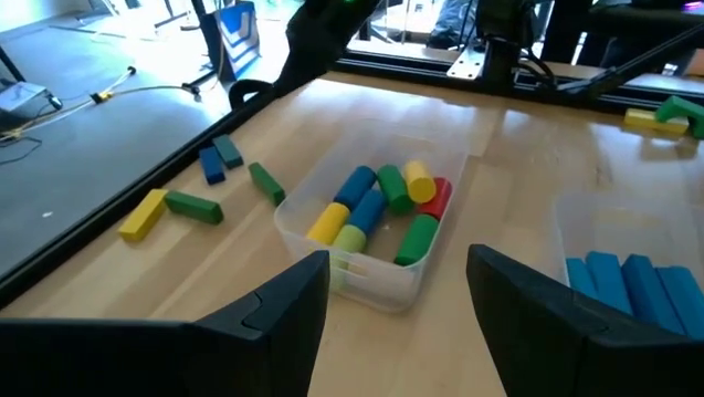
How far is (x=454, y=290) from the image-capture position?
13.62 inches

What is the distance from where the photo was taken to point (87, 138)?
7.716ft

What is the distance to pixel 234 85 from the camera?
648 mm

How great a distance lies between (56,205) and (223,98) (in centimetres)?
128.9

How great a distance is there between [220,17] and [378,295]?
2926 mm

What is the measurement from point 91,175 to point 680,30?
253.2 centimetres

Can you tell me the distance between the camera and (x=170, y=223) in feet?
1.44

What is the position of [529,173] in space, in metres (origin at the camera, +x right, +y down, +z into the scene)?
(0.235, -0.033, 0.469)

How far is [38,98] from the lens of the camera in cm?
260.2

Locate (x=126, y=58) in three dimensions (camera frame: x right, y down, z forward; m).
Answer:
(-2.123, -1.321, 3.361)

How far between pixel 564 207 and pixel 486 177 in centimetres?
9.7

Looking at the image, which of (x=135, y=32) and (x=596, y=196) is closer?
(x=596, y=196)

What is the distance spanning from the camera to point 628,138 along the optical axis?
0.51 metres

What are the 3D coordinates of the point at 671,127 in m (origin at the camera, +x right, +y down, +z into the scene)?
(0.467, -0.103, 0.514)

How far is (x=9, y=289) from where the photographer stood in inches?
14.37

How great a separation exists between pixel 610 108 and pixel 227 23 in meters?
2.83

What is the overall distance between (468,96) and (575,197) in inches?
10.88

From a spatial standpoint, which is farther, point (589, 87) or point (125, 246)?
point (589, 87)

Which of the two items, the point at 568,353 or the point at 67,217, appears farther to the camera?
the point at 67,217

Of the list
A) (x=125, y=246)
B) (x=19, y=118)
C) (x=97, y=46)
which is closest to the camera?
(x=125, y=246)

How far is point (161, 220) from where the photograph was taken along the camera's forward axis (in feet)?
1.45

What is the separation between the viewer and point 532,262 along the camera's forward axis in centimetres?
36.4

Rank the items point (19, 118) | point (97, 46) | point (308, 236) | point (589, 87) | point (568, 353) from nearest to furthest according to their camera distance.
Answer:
point (568, 353), point (308, 236), point (589, 87), point (19, 118), point (97, 46)
